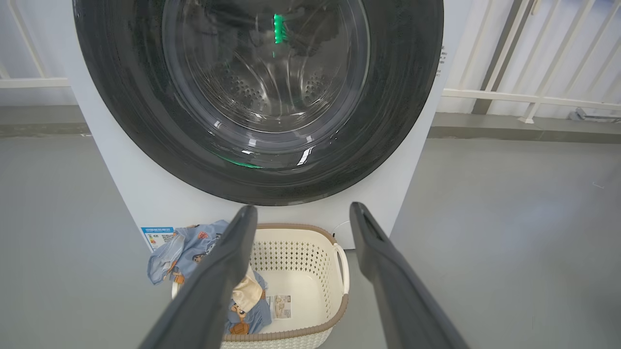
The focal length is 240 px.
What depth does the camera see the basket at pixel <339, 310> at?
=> About 37.3 cm.
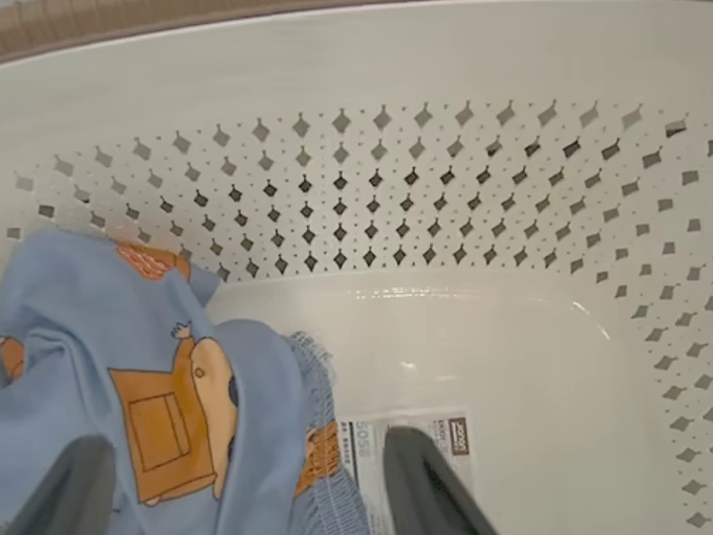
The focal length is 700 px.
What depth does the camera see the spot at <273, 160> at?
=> About 21.9 cm.
